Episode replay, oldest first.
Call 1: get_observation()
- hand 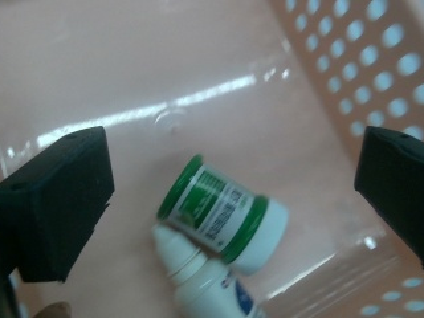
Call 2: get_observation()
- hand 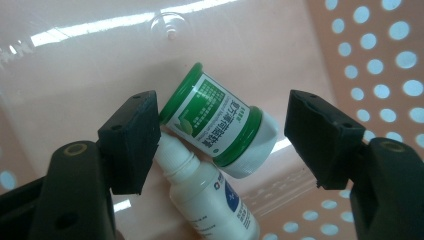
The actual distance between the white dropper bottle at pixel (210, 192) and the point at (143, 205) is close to 5.0 centimeters.
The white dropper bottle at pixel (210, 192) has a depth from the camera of 11.1 centimeters.
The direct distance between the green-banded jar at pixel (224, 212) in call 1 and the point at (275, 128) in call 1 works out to 7.7 centimeters.
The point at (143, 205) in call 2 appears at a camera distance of 13.3 centimeters.
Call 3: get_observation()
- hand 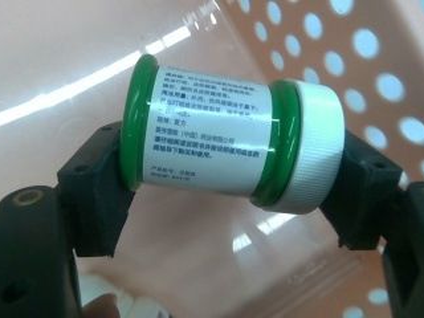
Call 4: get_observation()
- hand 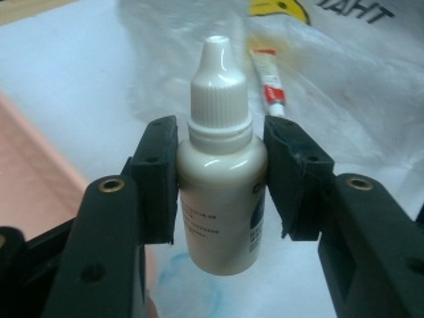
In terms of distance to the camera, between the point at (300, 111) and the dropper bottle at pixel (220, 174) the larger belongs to the point at (300, 111).
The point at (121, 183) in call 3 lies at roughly 8.8 centimeters from the camera.
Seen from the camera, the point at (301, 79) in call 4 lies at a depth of 35.6 centimeters.
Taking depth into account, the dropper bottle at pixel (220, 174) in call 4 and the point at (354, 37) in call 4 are 43.3 centimeters apart.
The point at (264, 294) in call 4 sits 20.7 centimeters from the camera.
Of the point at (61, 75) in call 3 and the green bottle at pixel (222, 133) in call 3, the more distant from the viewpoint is the point at (61, 75) in call 3.
